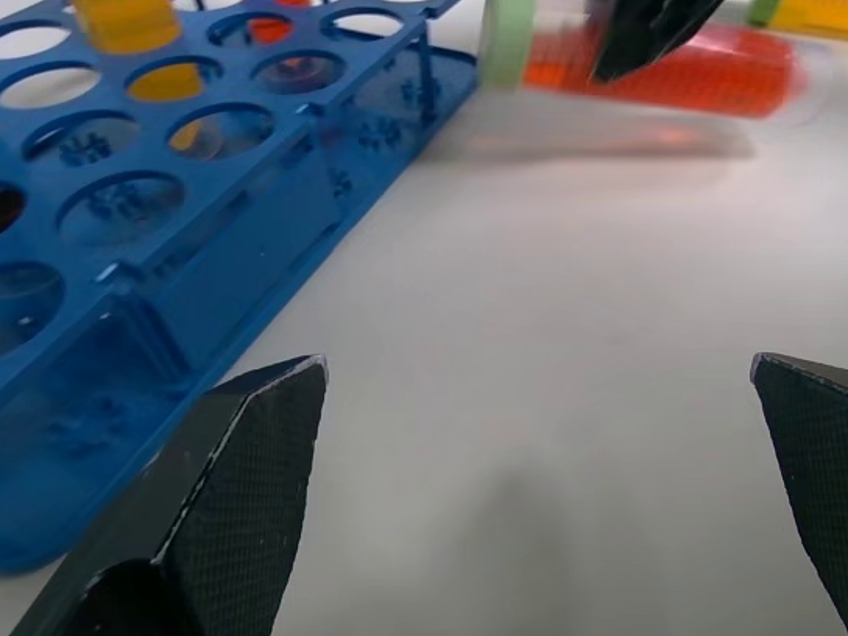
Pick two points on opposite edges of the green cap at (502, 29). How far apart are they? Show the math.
Real span ≈ 1.5 cm
Edges: (484, 27), (532, 34)
Span in the image = √((532 − 484)² + (34 − 27)²) = 49 px
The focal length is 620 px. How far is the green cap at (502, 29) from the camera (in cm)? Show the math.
Depth = focal length × real span ÷ span in the image = 620 × 1.5 ÷ 49 = 19.0 cm
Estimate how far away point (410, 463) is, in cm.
14.5
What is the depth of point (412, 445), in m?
0.149
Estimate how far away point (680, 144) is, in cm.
23.1
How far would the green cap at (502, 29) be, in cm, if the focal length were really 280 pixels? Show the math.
Depth = focal length × real span ÷ span in the image = 280 × 1.5 ÷ 49 = 8.6 cm
